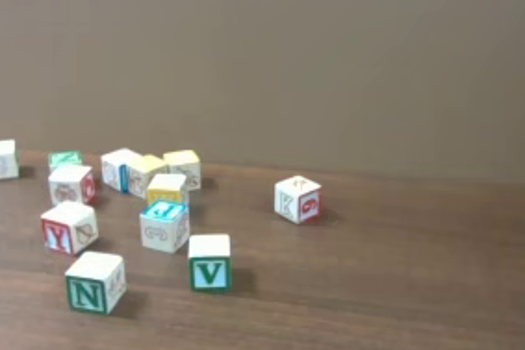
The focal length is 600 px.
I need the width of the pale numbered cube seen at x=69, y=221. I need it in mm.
41 mm
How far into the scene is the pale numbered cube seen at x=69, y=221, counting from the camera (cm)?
47.5 cm
